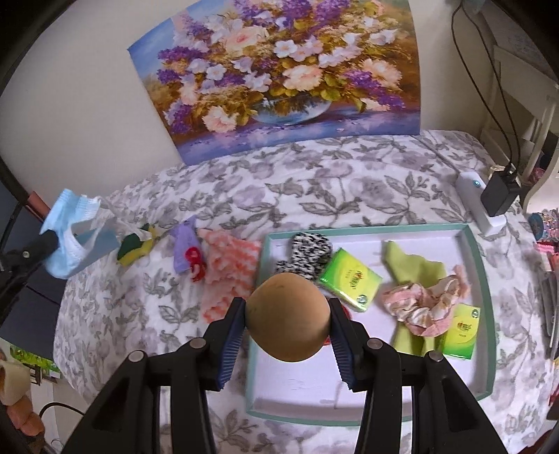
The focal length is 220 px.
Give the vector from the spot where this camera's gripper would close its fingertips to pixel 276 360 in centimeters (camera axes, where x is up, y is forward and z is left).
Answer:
(-10.1, 10.2, 0.9)

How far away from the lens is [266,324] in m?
0.099

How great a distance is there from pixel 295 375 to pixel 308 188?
286 millimetres

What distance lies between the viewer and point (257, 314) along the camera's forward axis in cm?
10.1

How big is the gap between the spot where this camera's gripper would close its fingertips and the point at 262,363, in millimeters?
150

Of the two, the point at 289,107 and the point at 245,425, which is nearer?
the point at 245,425

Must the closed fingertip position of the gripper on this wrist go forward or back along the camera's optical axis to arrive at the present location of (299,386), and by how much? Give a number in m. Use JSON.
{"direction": "forward", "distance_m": 0.080}

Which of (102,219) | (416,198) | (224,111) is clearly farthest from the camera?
(102,219)

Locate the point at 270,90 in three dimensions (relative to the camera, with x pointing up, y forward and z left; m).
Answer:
(0.311, 0.349, 0.026)

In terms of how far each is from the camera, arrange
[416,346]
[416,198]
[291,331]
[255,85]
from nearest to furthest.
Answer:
[291,331], [416,346], [416,198], [255,85]

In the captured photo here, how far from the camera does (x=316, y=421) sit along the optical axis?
6.59 inches

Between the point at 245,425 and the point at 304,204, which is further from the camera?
the point at 304,204

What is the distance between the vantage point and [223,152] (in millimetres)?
478

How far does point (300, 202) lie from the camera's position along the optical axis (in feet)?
1.128

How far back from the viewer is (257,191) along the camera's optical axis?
0.365 meters

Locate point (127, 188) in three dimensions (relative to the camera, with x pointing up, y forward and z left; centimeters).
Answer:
(20.6, 59.8, 55.6)

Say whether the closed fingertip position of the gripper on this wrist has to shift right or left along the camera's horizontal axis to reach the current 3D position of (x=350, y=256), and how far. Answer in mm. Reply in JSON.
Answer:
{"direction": "right", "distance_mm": 75}

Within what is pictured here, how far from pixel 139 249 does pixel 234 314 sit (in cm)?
37.2

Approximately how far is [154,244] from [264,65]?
426 millimetres

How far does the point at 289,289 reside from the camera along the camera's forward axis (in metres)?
0.101

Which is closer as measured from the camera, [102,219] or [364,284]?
[364,284]

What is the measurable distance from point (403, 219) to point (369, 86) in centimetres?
27.4

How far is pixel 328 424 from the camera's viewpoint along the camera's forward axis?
6.25 inches

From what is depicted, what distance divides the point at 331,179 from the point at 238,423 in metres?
0.394

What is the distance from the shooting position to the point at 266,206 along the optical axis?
1.171ft

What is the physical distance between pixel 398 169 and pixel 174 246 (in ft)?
1.412

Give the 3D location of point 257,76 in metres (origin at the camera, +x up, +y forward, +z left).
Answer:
(0.335, 0.324, 0.051)
